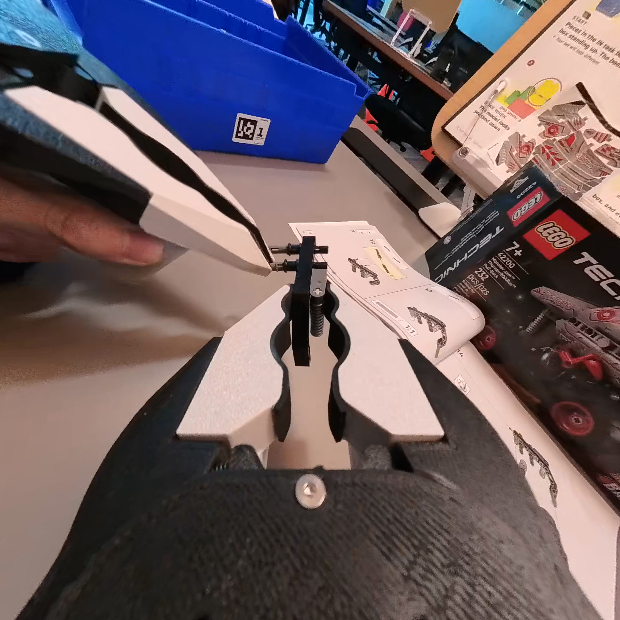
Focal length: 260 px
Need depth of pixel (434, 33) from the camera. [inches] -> 56.6 in
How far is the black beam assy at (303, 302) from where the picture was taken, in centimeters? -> 12.5 cm
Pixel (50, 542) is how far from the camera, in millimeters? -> 100 mm
